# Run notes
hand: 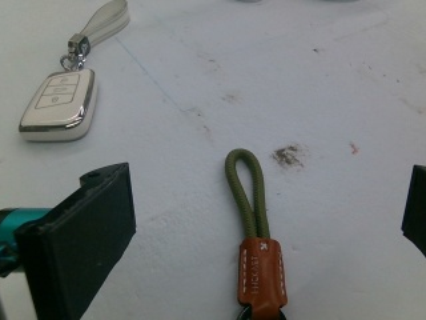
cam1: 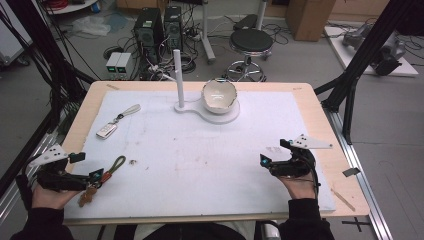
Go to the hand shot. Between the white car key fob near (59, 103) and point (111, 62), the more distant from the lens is point (111, 62).
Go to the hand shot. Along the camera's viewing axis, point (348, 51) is 30.1 centimeters out.
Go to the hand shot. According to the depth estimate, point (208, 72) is 26.4 centimeters from the camera.
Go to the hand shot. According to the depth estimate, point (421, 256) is 16.1 centimeters from the camera.
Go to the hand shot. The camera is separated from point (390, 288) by 15.0 centimeters.
